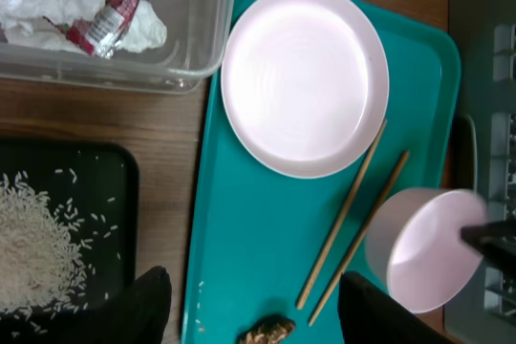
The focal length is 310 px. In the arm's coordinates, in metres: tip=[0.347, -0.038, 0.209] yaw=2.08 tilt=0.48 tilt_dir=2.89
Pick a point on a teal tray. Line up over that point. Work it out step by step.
Teal tray: at (265, 215)
Where the gripper would land: (178, 183)
Offset right in the image ≈ 0.089 m
Offset up in the image ≈ -0.038 m
Image right, in the arm's axes = (cos(yaw), sin(yaw)) = (cos(2.08), sin(2.08)) = (-0.487, 0.873)
Image up, in the arm's axes = (-sin(yaw), cos(yaw)) = (-0.873, -0.487)
Move = offset right × image right + offset up × image up = 0.089 × (-0.487, 0.873) + (-0.038) × (-0.873, -0.487) = (-0.010, 0.096) m
New position = tip + move = (0.347, -0.038) + (-0.010, 0.096) = (0.337, 0.058) m
Distance to move = √((-0.010)² + 0.096²) = 0.097 m
Lined up already (within 0.02 m)? 0.097 ≥ 0.02, so no
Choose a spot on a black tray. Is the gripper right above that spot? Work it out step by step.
Black tray: at (103, 163)
Where the gripper would land: (178, 183)
Offset right in the image ≈ -0.064 m
Offset up in the image ≈ 0.020 m
Image right, in the arm's axes = (cos(yaw), sin(yaw)) = (cos(2.08), sin(2.08)) = (-0.487, 0.873)
Image up, in the arm's axes = (-sin(yaw), cos(yaw)) = (-0.873, -0.487)
Move = offset right × image right + offset up × image up = -0.064 × (-0.487, 0.873) + 0.020 × (-0.873, -0.487) = (0.014, -0.066) m
New position = tip + move = (0.347, -0.038) + (0.014, -0.066) = (0.361, -0.104) m
Distance to move = √(0.014² + (-0.066)²) = 0.067 m
Lined up (within 0.02 m)? 0.067 ≥ 0.02, so no
